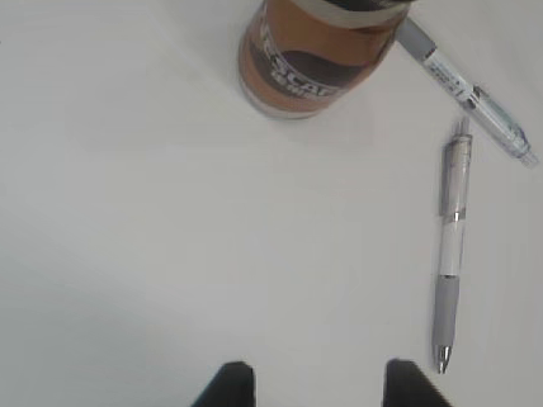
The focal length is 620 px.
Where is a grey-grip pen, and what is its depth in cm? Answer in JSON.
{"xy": [458, 150], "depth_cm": 37.4}
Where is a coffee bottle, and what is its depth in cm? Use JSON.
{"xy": [321, 32], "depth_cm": 24.3}
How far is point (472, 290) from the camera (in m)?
0.372
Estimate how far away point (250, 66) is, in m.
0.305
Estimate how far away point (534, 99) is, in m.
0.395
